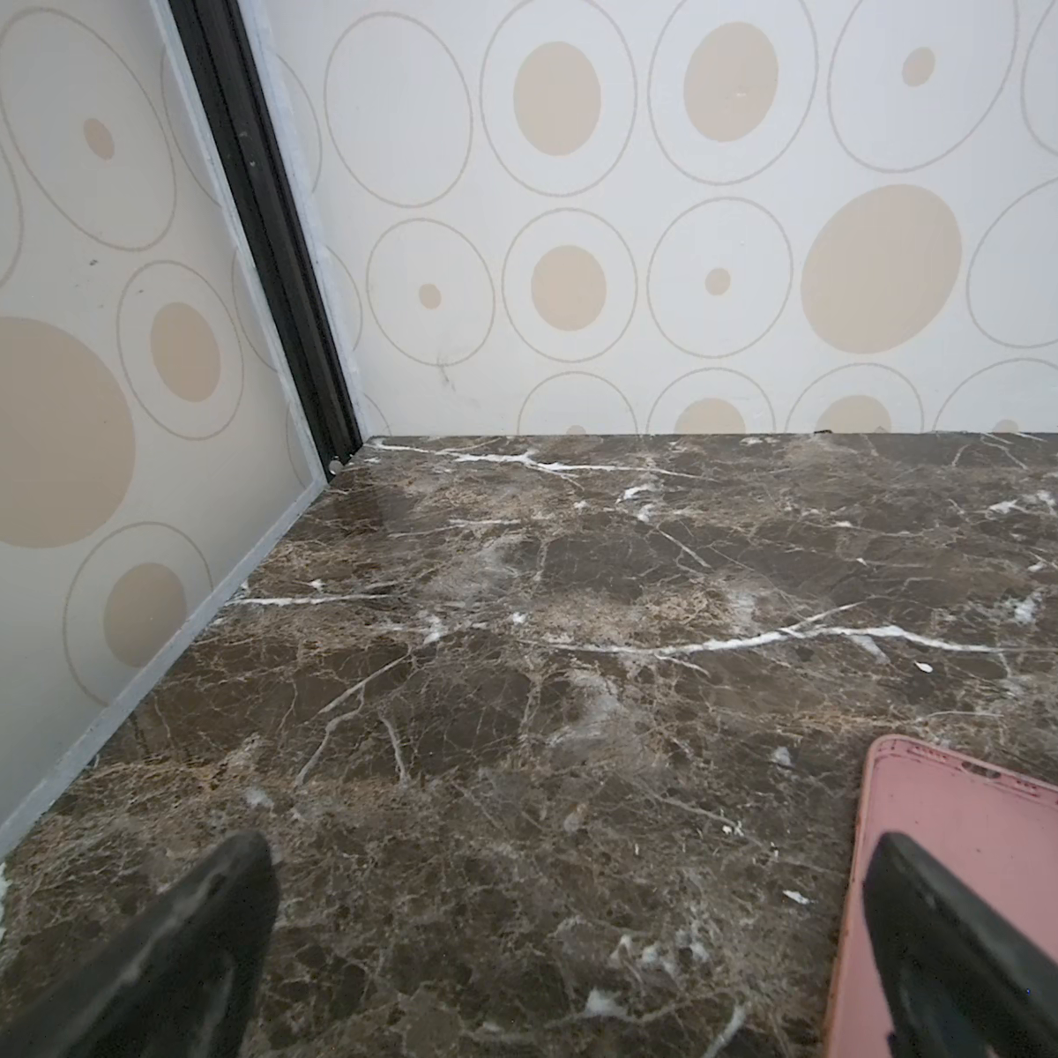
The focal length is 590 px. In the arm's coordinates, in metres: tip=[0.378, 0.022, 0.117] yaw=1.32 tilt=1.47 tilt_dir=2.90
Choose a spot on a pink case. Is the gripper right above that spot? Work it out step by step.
Pink case: pixel (1026, 843)
Where the gripper would land: below the image
Error right in the image ≈ 0.148 m
Error up in the image ≈ 0.061 m
Image right, in the arm's axes = (cos(yaw), sin(yaw)) = (cos(1.32), sin(1.32)) = (0.248, 0.969)
Image up, in the arm's axes = (-sin(yaw), cos(yaw)) = (-0.969, 0.248)
Move = error right · image right + error up · image up = 0.148 · (0.248, 0.969) + 0.061 · (-0.969, 0.248) = (-0.022, 0.159) m
Goal = tip + move = (0.378, 0.022) + (-0.022, 0.159) = (0.356, 0.181) m
Distance to move = √((-0.022)² + 0.159²) = 0.161 m
Lined up (within 0.02 m)? 0.161 ≥ 0.02, so no
